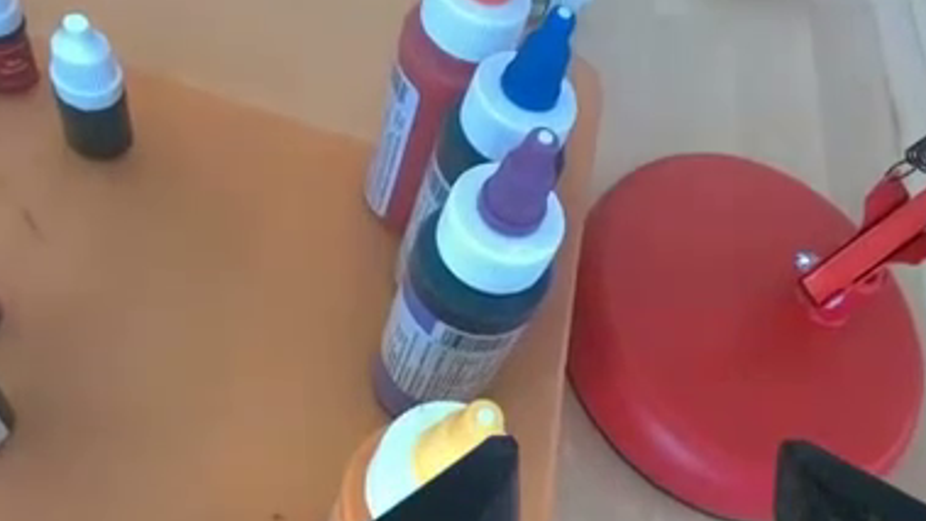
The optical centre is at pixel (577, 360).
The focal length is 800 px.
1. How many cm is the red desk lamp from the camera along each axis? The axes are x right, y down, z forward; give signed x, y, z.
6.1, -0.1, 27.8
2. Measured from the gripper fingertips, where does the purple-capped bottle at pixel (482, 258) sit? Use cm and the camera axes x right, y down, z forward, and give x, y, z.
-3.0, -3.9, 6.2
